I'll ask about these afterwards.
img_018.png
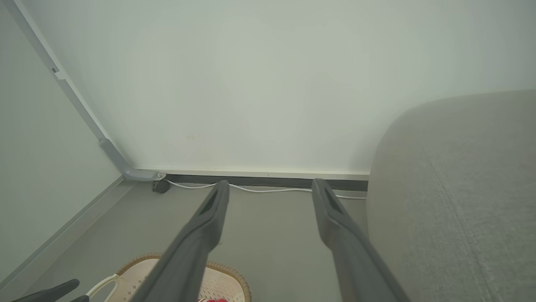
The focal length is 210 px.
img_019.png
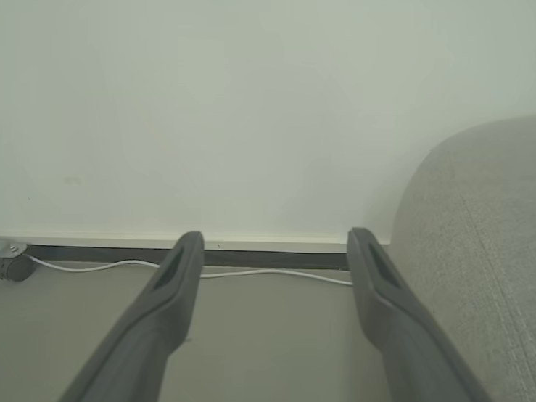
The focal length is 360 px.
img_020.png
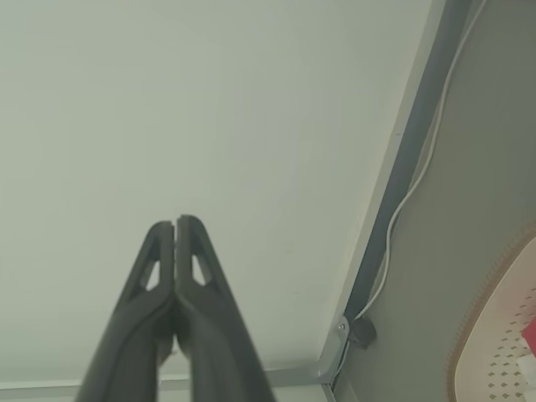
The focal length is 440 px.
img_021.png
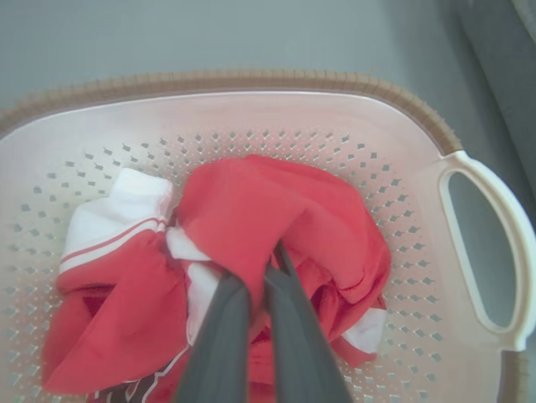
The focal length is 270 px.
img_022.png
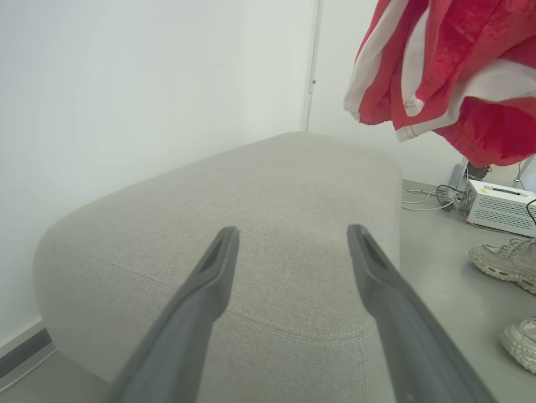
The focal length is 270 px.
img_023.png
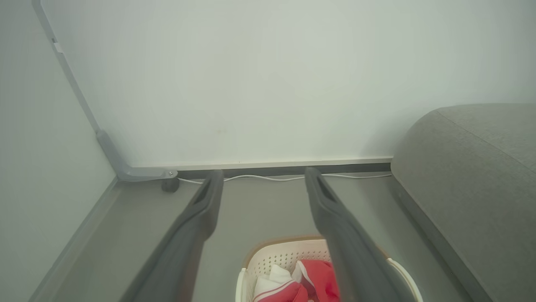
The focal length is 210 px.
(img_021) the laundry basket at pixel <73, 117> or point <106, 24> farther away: point <106, 24>
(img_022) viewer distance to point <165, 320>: 2.8 inches
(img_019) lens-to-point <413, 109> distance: 19.3 inches
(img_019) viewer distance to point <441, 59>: 17.5 inches
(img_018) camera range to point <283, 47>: 18.8 inches
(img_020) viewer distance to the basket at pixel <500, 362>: 23.0 inches
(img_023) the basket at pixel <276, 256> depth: 18.0 inches
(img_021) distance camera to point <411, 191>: 7.2 inches
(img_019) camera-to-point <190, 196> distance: 25.8 inches
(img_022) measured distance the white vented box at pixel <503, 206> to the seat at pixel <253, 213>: 49.4 inches
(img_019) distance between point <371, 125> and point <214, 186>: 11.1 inches
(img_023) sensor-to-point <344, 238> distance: 2.6 inches
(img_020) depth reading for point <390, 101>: 32.8 inches
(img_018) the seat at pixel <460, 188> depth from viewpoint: 7.2 inches
